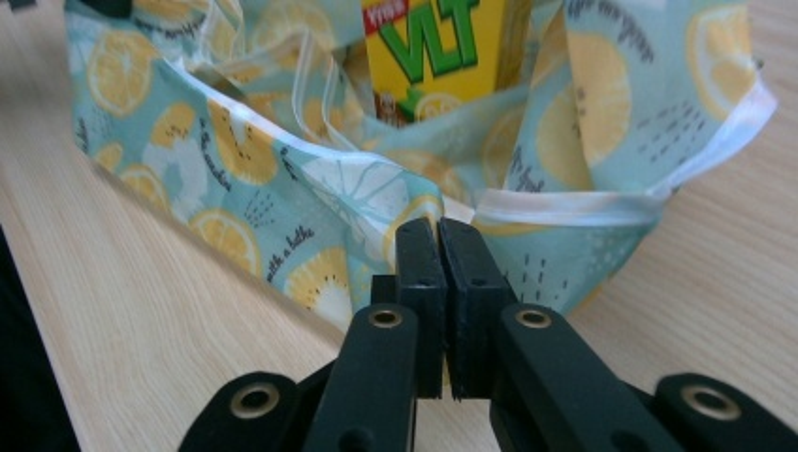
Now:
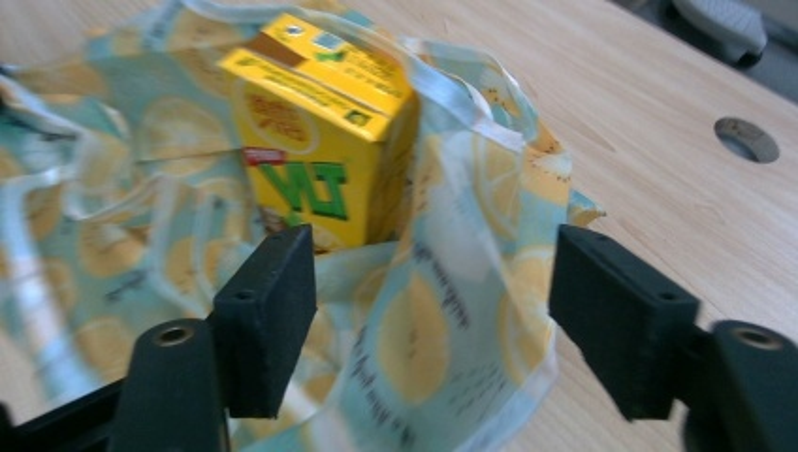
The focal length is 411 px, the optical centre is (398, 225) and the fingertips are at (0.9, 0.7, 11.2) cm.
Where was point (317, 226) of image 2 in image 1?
[438, 96]
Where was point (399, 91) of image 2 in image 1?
out of view
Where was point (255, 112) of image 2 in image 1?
out of view
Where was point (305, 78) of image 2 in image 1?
out of view
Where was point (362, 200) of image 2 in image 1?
[497, 23]
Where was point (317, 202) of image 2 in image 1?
[441, 56]
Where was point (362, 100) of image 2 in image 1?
out of view
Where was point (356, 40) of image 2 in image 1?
out of view
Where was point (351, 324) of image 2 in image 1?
[484, 182]
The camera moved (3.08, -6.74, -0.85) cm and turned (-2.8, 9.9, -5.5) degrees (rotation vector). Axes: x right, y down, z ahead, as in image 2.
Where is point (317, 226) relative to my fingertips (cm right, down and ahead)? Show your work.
Same point in image 1: (438, 96)
Lens distortion: small
With the camera's turn undone = (438, 96) rotated by (2.8, -9.9, 5.5) degrees = (380, 75)
Disparity in y = 75 - 226 = -151 px
Pixels from centre = 75 - 225 = -150 px
Depth = (focal length * move down - pixels from centre * move ahead) / disparity = (411 * (-6.74) - (-150) * (-0.85)) / (-151) = (-2770.14 - 127.5) / (-151) = -2897.64 / (-151) = 19.2 cm
Right of the camera = (x - centre x) * depth / focal length = (317 - 398) * 19.2 / 411 = -3.8 cm
Down from the camera = (y - centre y) * depth / focal length = (226 - 225) * 19.2 / 411 = 0.0 cm
From the fingertips = (right, down, depth) - fingertips = (-3.8, 0.0, 19.2) - (0.9, 0.7, 11.2) = (-4.7, -0.7, 8.0) cm
Between the fingers? no
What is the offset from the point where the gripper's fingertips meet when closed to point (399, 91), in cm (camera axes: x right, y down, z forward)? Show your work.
Same point in image 1: out of view, so can't triangulate
Depth: about 14.1 cm
Right of the camera = (x - centre x) * depth / focal length = (399 - 398) * 14.1 / 411 = 0.0 cm
Down from the camera = (y - centre y) * depth / focal length = (91 - 225) * 14.1 / 411 = -4.6 cm
From the fingertips = (right, down, depth) - fingertips = (0.0, -4.6, 14.1) - (0.9, 0.7, 11.2) = (-0.9, -5.3, 2.9) cm
Between the fingers? no
